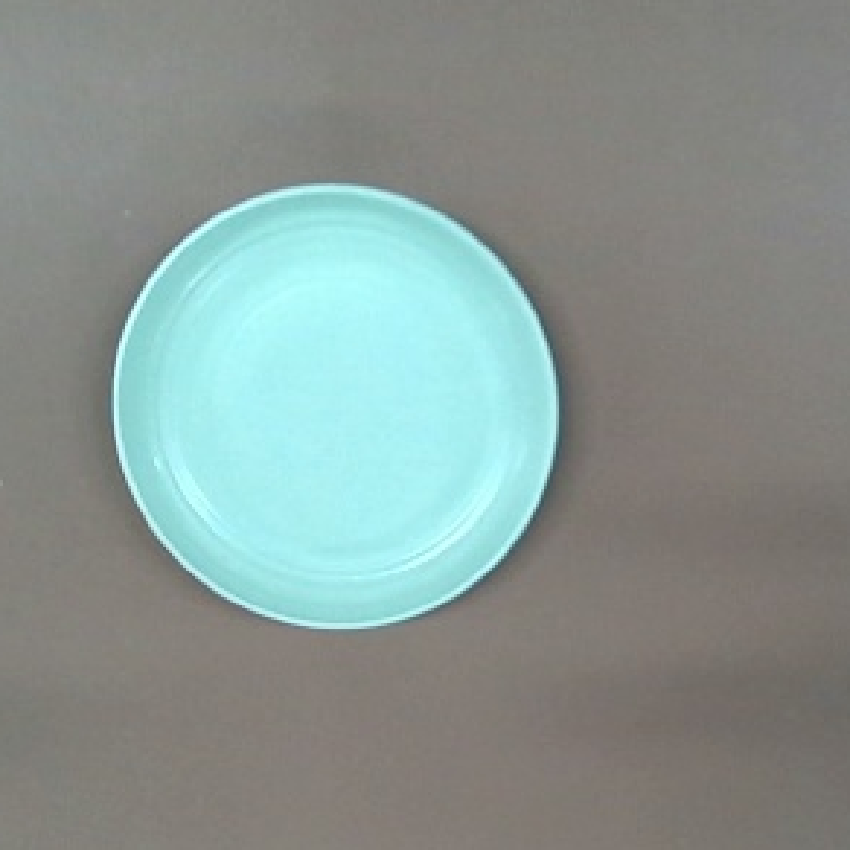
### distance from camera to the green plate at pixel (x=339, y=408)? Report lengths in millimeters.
523

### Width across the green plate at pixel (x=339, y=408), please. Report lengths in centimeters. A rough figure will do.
20

